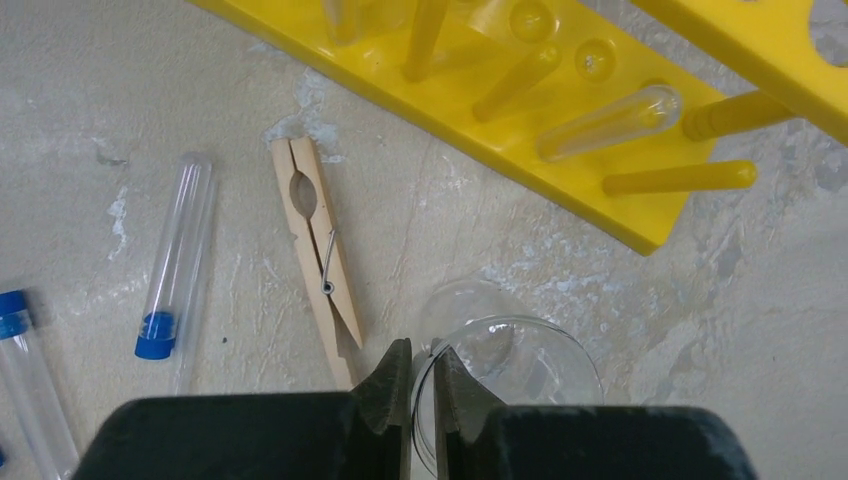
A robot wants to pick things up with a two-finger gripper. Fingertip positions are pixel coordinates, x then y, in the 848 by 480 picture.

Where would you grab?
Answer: [[278, 273], [371, 249]]

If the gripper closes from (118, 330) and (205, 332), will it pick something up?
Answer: Yes

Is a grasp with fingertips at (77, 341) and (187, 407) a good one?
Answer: No

